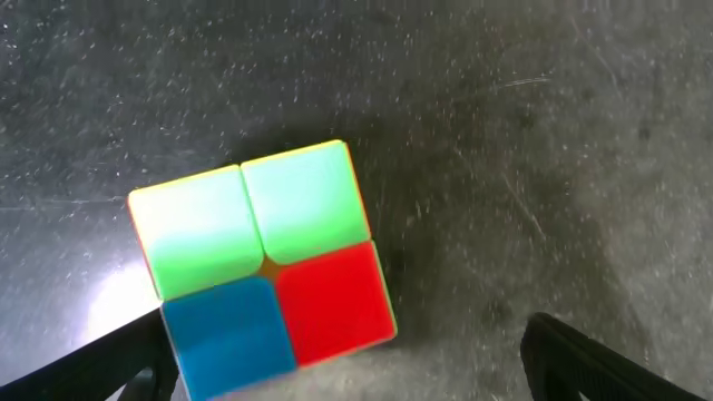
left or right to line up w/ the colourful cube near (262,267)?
left
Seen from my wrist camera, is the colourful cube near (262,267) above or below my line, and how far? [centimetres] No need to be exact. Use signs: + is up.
+2
